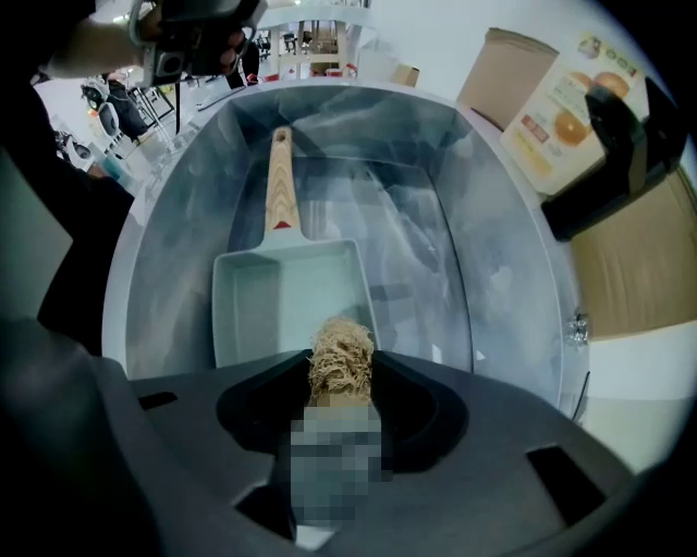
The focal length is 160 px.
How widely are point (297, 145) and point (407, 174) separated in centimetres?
20.4

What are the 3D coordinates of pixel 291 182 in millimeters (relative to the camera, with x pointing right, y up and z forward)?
(-63, 107, 170)

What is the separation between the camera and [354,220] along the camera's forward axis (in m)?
0.227

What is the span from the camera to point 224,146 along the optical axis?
15.4 centimetres

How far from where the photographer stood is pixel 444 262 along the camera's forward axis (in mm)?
226

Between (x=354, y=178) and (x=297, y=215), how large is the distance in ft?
0.457

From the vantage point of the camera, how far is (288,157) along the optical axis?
0.172 meters

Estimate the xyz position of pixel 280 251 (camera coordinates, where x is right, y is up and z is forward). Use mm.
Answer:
(-71, 24, 170)

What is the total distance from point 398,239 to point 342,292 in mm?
111

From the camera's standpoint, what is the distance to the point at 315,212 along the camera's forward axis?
22.4 cm

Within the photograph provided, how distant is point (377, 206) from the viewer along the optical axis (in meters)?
0.240

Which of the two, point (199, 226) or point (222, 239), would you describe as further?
point (222, 239)

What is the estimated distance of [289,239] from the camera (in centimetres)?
16.7

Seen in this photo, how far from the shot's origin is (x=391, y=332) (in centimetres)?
18.9

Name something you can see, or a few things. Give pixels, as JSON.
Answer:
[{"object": "brush", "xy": [339, 356]}, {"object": "orange-labelled soap pouch", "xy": [555, 115]}, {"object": "black faucet", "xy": [620, 146]}]

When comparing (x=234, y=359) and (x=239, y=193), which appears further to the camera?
(x=239, y=193)

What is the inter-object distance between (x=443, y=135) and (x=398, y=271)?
252mm
